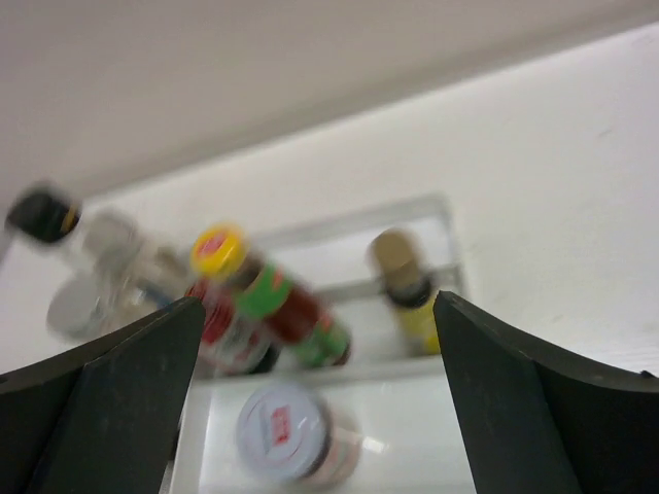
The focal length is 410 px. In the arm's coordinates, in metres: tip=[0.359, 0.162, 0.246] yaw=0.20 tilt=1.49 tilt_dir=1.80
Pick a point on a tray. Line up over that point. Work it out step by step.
Tray: at (399, 403)
Going straight down, the gripper lands at: (430, 424)
Error right in the image ≈ -0.023 m
Error up in the image ≈ 0.018 m
Image right, in the arm's axes = (cos(yaw), sin(yaw)) = (cos(0.20), sin(0.20)) = (0.980, 0.199)
Image up, in the arm's axes = (-sin(yaw), cos(yaw)) = (-0.199, 0.980)
Move = error right × image right + error up × image up = -0.023 × (0.980, 0.199) + 0.018 × (-0.199, 0.980) = (-0.026, 0.013) m
Goal = tip + move = (0.359, 0.162) + (-0.026, 0.013) = (0.333, 0.175) m
Length of the move = √((-0.026)² + 0.013²) = 0.029 m
Lined up already (within 0.02 m)? 0.029 ≥ 0.02, so no
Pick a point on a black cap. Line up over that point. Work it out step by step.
Black cap: at (42, 213)
Going straight down, the gripper lands at: (430, 424)
Error right in the image ≈ -0.148 m
Error up in the image ≈ 0.070 m
Image right, in the arm's axes = (cos(yaw), sin(yaw)) = (cos(0.20), sin(0.20)) = (0.980, 0.199)
Image up, in the arm's axes = (-sin(yaw), cos(yaw)) = (-0.199, 0.980)
Move = error right × image right + error up × image up = -0.148 × (0.980, 0.199) + 0.070 × (-0.199, 0.980) = (-0.159, 0.039) m
Goal = tip + move = (0.359, 0.162) + (-0.159, 0.039) = (0.200, 0.201) m
Length of the move = √((-0.159)² + 0.039²) = 0.164 m
Lined up already (within 0.02 m)? 0.164 ≥ 0.02, so no
